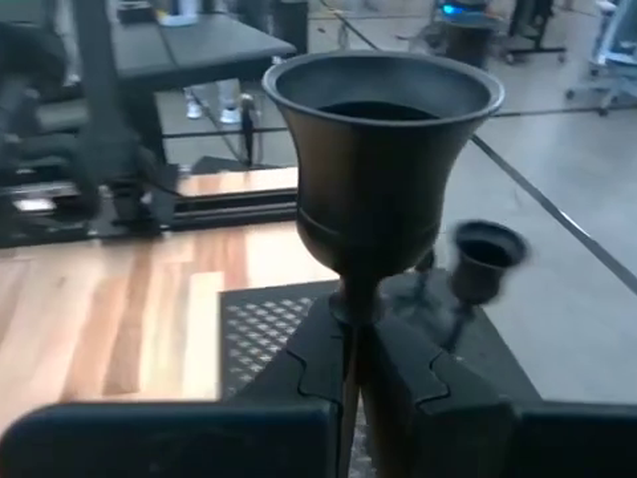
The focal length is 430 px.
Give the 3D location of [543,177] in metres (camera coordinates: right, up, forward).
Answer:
(1.320, 0.363, 2.566)

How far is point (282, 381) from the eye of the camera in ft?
0.210

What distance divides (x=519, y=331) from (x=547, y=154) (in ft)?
5.235

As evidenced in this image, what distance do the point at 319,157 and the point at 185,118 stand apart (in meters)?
3.365

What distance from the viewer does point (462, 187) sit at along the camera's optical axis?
2473 millimetres

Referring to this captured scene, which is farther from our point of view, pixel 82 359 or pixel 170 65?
pixel 170 65

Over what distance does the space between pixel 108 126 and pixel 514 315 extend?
63.67 inches

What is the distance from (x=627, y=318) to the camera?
5.595ft

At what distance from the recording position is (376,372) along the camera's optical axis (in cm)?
7.7

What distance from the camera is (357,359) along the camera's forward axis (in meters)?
0.090

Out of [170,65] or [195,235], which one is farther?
[170,65]

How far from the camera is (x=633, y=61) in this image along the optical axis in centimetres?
312.3

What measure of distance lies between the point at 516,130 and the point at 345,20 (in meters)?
2.863

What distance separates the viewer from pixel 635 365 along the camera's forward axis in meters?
1.523

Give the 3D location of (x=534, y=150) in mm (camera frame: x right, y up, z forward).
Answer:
(1394, 572, 2827)

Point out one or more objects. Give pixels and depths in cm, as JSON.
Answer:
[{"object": "top cup", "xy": [381, 146], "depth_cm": 6.9}]

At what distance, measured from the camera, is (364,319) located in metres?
0.089

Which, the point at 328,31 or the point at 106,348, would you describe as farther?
the point at 328,31
